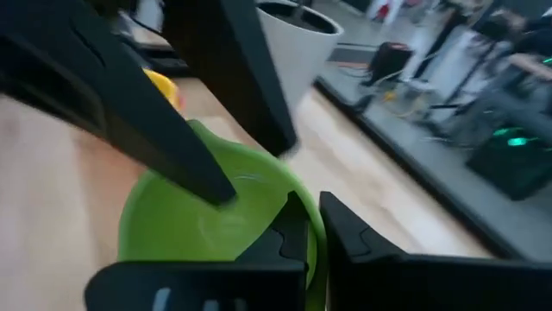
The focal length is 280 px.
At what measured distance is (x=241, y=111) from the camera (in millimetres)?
97

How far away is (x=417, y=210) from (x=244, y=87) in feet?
1.174

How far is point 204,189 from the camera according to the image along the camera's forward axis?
0.075 m

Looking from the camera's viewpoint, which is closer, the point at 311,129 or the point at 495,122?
the point at 311,129

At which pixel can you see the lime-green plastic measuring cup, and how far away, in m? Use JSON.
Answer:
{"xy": [207, 225], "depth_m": 0.121}

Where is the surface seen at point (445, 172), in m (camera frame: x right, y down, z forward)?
(1.357, 0.127, 2.312)

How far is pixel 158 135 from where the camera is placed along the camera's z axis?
0.068m

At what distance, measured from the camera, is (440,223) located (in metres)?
0.368

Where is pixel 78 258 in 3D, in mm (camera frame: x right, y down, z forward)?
(-152, 77, 210)

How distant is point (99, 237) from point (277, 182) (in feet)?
0.634

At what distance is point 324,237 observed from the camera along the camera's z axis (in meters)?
0.081

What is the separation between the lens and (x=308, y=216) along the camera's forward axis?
8.5 centimetres

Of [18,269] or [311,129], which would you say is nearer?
[18,269]

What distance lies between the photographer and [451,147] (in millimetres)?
2692

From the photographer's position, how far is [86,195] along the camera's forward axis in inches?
9.82

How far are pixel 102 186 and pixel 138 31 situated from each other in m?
0.326

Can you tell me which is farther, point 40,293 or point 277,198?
point 40,293

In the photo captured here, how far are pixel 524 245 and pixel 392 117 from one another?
4.631 feet
